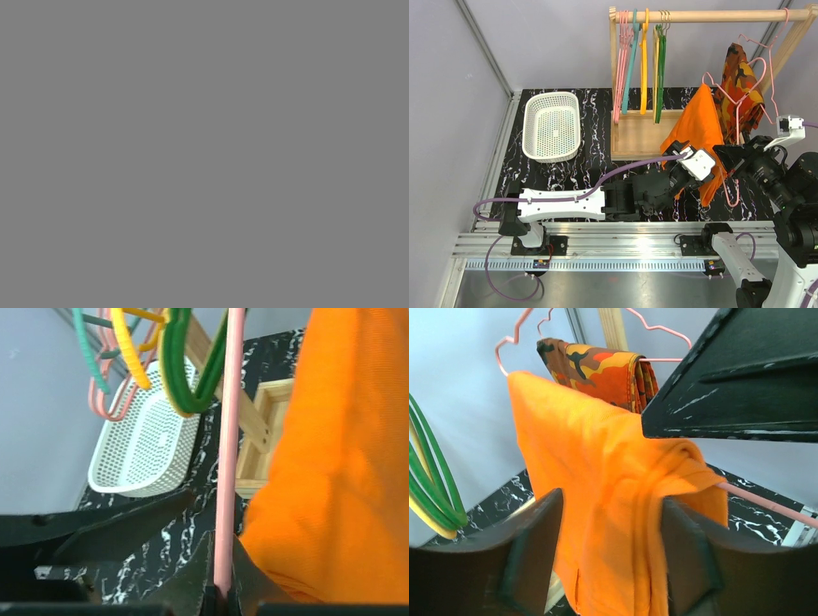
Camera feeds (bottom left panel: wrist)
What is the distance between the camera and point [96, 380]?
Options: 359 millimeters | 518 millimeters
359 millimeters
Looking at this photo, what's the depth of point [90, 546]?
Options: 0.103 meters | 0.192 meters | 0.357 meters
0.192 meters
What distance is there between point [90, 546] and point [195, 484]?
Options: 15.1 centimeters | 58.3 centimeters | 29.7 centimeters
58.3 centimeters
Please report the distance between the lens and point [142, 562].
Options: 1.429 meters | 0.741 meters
0.741 meters
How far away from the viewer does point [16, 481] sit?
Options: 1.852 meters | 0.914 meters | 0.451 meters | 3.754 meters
0.914 meters
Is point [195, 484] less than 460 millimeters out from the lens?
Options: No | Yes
No
